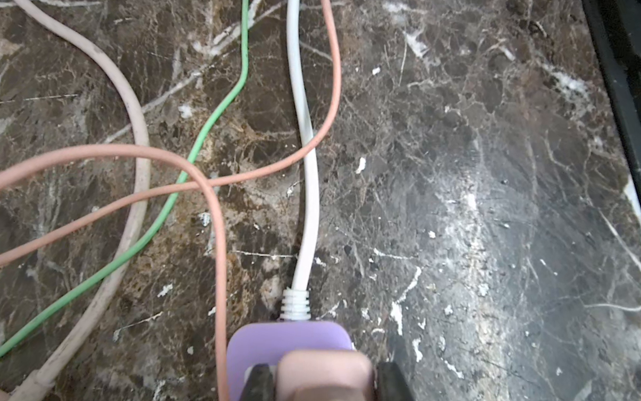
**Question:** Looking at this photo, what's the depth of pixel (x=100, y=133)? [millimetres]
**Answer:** approximately 201 millimetres

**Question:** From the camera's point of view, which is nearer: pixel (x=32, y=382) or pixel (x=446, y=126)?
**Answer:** pixel (x=32, y=382)

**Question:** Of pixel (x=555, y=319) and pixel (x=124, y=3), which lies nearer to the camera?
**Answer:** pixel (x=555, y=319)

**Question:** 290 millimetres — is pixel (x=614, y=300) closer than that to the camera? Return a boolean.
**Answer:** true

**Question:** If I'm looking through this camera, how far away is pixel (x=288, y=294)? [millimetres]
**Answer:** approximately 160 millimetres

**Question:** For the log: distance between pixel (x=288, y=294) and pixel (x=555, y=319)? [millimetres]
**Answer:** approximately 126 millimetres

